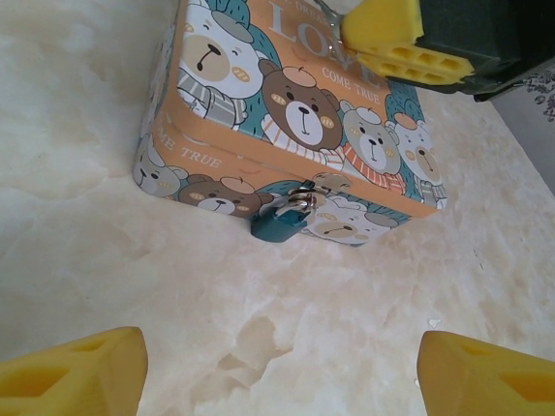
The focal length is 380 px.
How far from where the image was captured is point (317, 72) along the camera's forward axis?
214 millimetres

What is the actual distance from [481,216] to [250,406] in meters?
0.341

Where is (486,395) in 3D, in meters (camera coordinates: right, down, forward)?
(0.036, 0.032, 0.065)

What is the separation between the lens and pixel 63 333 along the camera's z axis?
15.7 centimetres

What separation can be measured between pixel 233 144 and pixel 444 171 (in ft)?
1.031

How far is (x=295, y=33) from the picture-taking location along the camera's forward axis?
8.61 inches

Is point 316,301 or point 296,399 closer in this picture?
point 296,399

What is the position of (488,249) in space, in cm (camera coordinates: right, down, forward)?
(21.9, 4.3, 39.0)

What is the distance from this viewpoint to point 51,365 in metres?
0.071

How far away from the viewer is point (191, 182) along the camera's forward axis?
0.195 metres

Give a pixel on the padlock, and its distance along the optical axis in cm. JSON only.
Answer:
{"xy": [281, 222], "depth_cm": 21.8}

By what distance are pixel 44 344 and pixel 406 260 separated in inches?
9.86

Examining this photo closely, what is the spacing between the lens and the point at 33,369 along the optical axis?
7.1cm

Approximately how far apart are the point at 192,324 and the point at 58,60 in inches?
6.38

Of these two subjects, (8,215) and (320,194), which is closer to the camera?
(8,215)

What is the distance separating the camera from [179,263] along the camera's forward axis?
198 mm

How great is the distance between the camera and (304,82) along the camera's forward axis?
202mm

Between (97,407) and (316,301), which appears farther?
(316,301)
